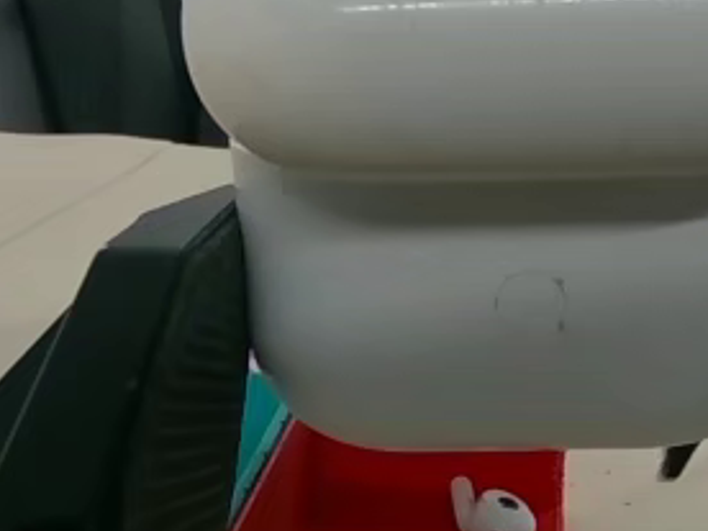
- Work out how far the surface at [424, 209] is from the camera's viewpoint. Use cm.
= 8.4
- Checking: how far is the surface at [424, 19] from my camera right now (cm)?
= 7.3
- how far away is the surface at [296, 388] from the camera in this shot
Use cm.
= 9.4
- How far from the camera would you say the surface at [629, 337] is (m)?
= 0.085
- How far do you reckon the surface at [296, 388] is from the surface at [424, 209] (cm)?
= 2.1
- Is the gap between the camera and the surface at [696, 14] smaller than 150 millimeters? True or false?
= true
